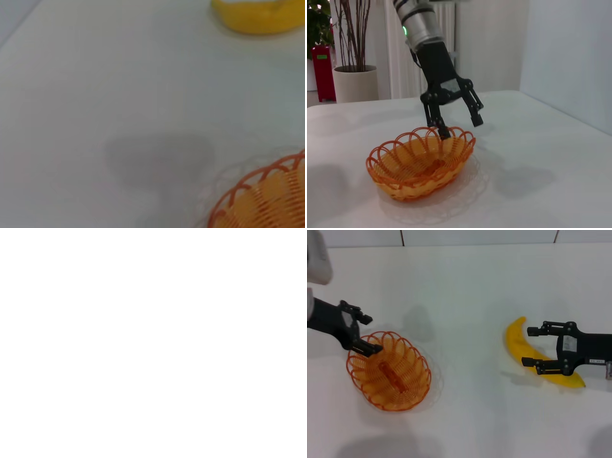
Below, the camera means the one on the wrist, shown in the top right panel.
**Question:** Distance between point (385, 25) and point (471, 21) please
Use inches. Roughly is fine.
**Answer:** 22 inches

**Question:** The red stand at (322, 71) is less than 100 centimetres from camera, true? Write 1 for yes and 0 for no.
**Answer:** 0

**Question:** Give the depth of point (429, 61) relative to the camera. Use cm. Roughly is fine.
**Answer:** 41 centimetres

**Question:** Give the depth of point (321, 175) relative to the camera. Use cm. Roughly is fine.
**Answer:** 42 centimetres

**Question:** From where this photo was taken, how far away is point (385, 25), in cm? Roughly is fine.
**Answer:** 185 centimetres

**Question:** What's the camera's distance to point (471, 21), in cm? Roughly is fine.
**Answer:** 174 centimetres

